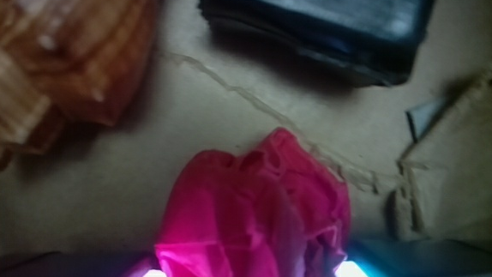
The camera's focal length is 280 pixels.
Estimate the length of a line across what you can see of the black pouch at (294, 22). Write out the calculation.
Actual size ≈ 4.1 cm
Endpoints: (208, 22), (427, 22)
Size in the image = 427 − 208 = 219 px
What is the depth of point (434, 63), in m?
0.071
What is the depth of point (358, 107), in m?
0.073
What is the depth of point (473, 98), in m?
0.063
